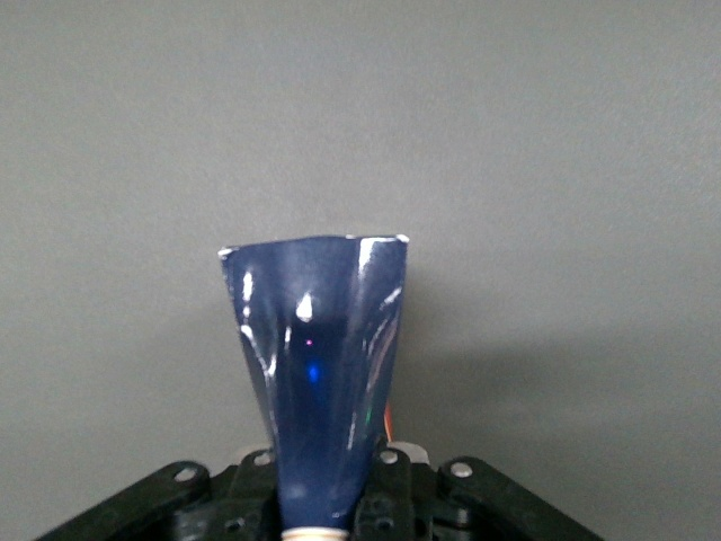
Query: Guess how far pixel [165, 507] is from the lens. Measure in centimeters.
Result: 9.9
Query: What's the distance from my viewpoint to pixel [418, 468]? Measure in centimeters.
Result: 11.7
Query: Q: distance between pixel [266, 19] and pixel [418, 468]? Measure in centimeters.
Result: 24.1
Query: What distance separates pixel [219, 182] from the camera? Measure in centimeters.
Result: 24.3
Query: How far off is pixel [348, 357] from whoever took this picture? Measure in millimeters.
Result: 122
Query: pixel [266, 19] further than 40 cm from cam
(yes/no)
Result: No.
